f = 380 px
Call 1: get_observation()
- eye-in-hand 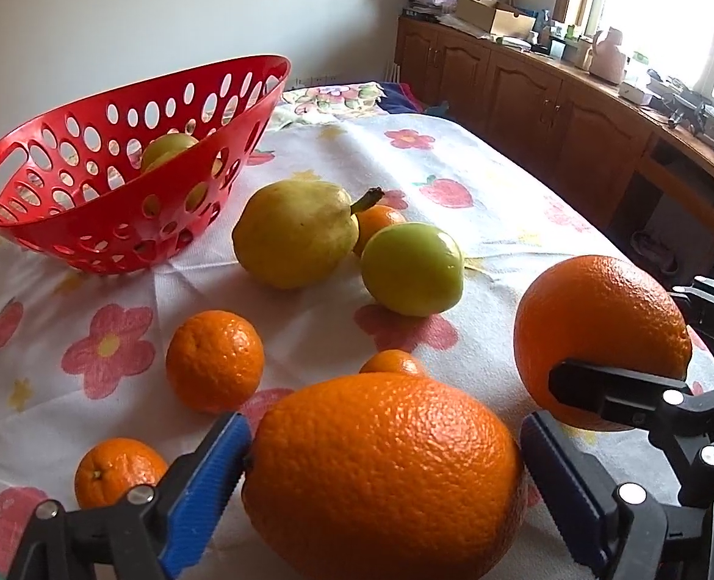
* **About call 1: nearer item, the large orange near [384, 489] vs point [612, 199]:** large orange near [384, 489]
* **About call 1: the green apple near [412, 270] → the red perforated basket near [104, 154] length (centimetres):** 30.3
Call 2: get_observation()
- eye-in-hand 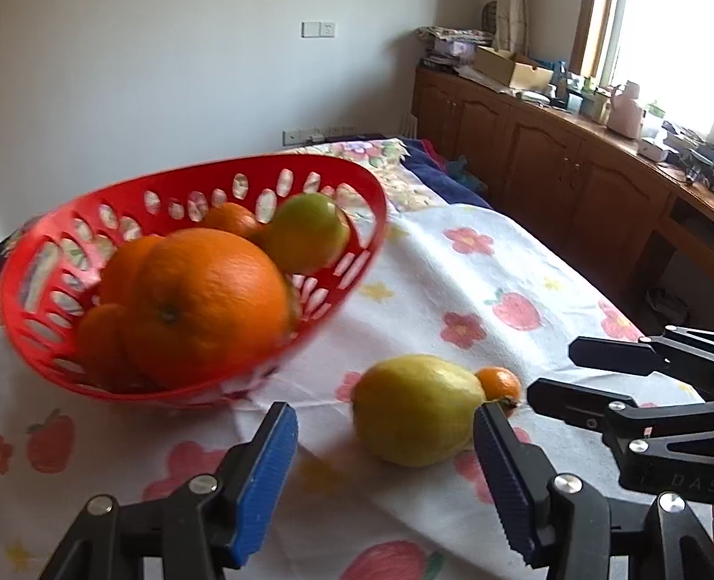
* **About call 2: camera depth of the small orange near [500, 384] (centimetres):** 20.5
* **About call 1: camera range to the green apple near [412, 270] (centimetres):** 18.4
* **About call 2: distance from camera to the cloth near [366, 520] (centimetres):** 17.0
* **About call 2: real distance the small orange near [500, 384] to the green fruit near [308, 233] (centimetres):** 14.4
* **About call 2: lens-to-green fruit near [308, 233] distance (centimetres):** 21.8
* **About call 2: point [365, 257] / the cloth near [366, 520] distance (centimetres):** 14.1
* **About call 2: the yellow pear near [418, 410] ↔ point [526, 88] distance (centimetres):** 168.9
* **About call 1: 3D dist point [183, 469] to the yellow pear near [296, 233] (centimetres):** 12.7
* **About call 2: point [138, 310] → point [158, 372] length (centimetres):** 2.6
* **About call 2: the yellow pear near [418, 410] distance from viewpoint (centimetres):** 17.0
